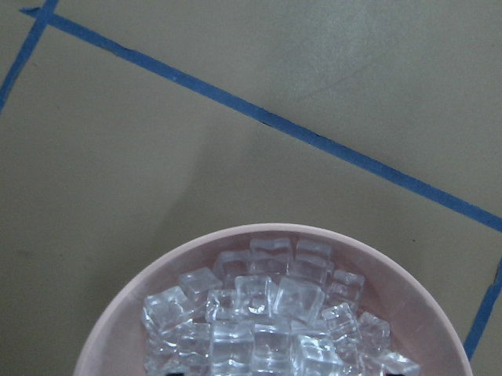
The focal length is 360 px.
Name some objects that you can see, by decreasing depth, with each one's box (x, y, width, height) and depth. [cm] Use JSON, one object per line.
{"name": "clear plastic cube", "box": [358, 312, 33, 43], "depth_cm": 23.3}
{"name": "clear plastic cube", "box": [178, 267, 45, 39], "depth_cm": 23.1}
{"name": "clear plastic cube", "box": [213, 250, 38, 39], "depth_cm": 22.9}
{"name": "clear plastic cube", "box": [325, 269, 40, 43], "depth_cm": 22.9}
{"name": "clear plastic cube", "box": [335, 341, 29, 35], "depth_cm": 22.4}
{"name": "clear plastic cube", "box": [322, 302, 39, 40], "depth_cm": 22.4}
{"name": "clear plastic cube", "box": [177, 323, 34, 52], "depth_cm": 22.3}
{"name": "clear plastic cube", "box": [142, 286, 54, 47], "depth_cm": 22.1}
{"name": "clear plastic cube", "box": [206, 289, 32, 34], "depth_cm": 21.9}
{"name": "clear plastic cube", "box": [249, 238, 44, 46], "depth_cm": 21.7}
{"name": "clear plastic cube", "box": [290, 319, 40, 20], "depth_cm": 21.6}
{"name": "clear plastic cube", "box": [288, 254, 46, 33], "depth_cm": 21.4}
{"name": "clear plastic cube", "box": [235, 276, 42, 42], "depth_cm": 21.4}
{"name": "clear plastic cube", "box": [296, 240, 37, 22], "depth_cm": 21.3}
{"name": "clear plastic cube", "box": [292, 334, 51, 42], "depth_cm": 21.3}
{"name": "clear plastic cube", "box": [252, 321, 39, 55], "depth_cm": 21.2}
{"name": "clear plastic cube", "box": [273, 277, 52, 46], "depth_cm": 21.2}
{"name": "clear plastic cube", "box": [209, 320, 45, 56], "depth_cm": 21.2}
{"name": "pink bowl", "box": [74, 223, 398, 153], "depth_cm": 20.0}

